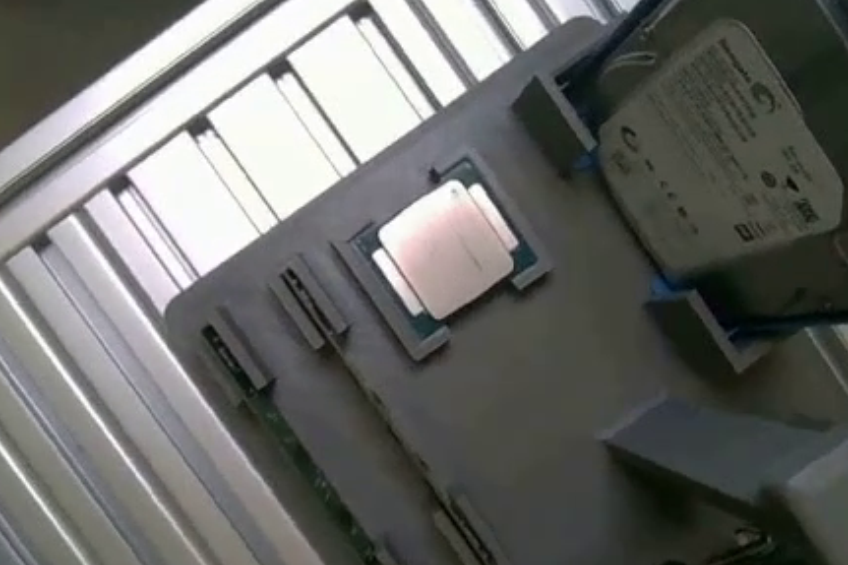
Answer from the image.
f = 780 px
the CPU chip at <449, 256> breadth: 4.3 cm
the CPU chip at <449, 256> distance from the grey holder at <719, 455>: 11.8 cm
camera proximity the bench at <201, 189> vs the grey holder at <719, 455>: the grey holder
